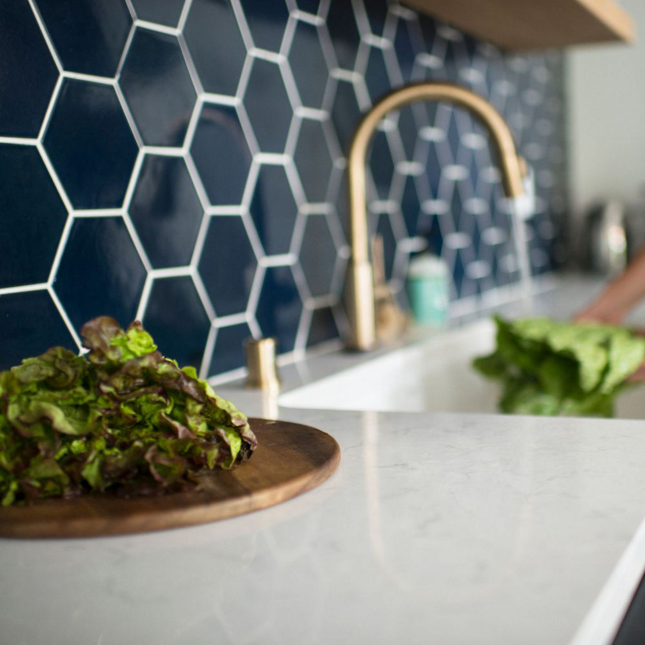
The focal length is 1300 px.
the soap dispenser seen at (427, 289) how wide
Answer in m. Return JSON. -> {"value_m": 0.07}
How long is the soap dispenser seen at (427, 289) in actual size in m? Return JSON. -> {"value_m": 0.12}
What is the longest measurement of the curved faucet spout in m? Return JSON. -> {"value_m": 0.39}
